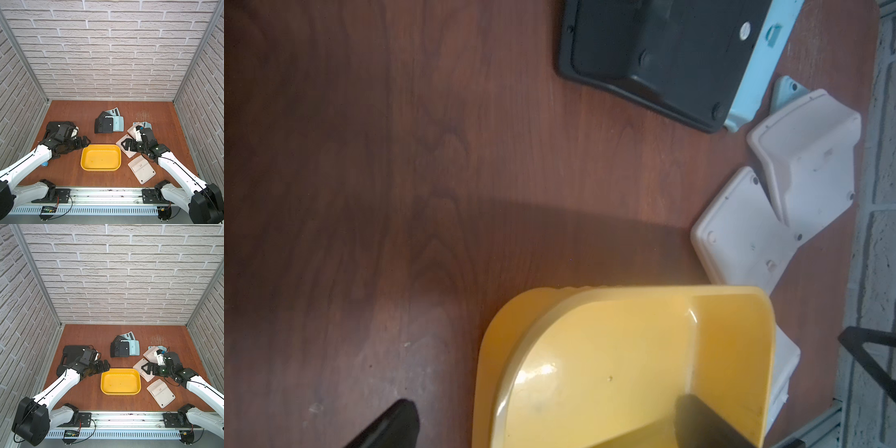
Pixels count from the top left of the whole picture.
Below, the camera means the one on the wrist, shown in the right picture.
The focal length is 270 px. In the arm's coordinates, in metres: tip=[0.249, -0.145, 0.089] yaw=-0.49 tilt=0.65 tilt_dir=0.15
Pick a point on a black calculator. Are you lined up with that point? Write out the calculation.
Black calculator: at (662, 54)
Going straight down, the gripper lands at: (482, 332)
Error right in the image ≈ 0.110 m
Error up in the image ≈ 0.159 m
Image right, in the arm's axes = (cos(yaw), sin(yaw)) = (cos(-0.49), sin(-0.49)) = (0.882, -0.471)
Image up, in the arm's axes = (-sin(yaw), cos(yaw)) = (0.471, 0.882)
Move = error right × image right + error up × image up = 0.110 × (0.882, -0.471) + 0.159 × (0.471, 0.882) = (0.172, 0.088) m
Goal = tip + move = (0.249, -0.145) + (0.172, 0.088) = (0.421, -0.057) m
Distance to move = √(0.172² + 0.088²) = 0.193 m
Lined up (within 0.02 m)? 0.193 ≥ 0.02, so no
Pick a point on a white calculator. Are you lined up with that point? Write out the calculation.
White calculator: at (742, 236)
Going straight down, the gripper lands at: (482, 332)
Error right in the image ≈ 0.267 m
Error up in the image ≈ 0.046 m
Image right, in the arm's axes = (cos(yaw), sin(yaw)) = (cos(-0.49), sin(-0.49)) = (0.882, -0.471)
Image up, in the arm's axes = (-sin(yaw), cos(yaw)) = (0.471, 0.882)
Move = error right × image right + error up × image up = 0.267 × (0.882, -0.471) + 0.046 × (0.471, 0.882) = (0.257, -0.085) m
Goal = tip + move = (0.249, -0.145) + (0.257, -0.085) = (0.506, -0.230) m
Distance to move = √(0.257² + (-0.085)²) = 0.271 m
Lined up (within 0.02 m)? 0.271 ≥ 0.02, so no
